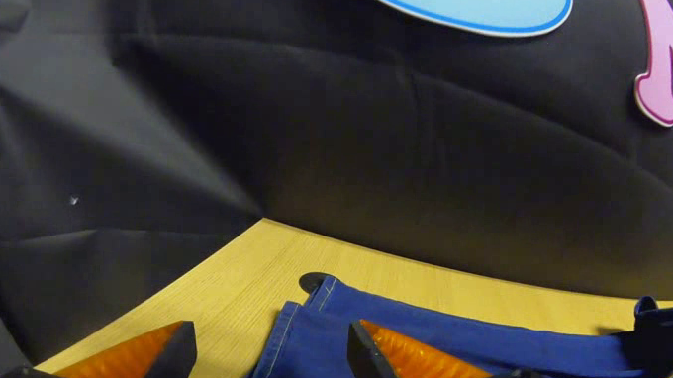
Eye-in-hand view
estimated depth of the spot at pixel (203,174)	45.4 cm.
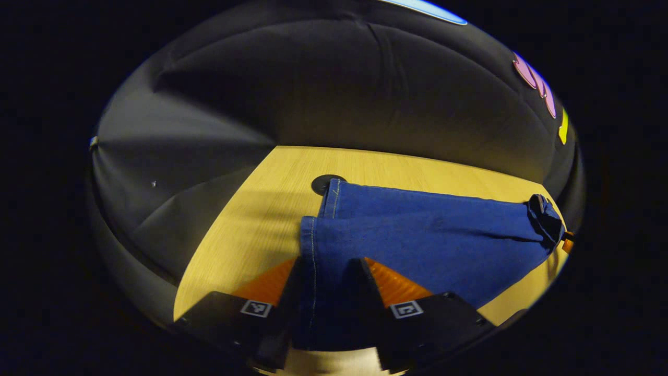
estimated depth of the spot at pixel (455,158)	31.7 cm.
